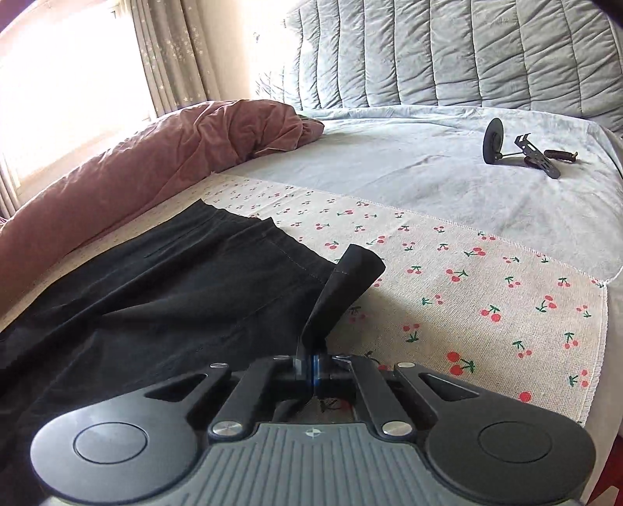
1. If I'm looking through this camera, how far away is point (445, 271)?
19.6cm.
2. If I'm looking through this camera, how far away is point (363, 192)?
35.4cm.
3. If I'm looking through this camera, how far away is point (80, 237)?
50.8cm.
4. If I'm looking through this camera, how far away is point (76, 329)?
22.5cm.
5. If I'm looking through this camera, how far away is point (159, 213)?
54.6cm.
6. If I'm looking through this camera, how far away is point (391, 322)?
17.0cm.
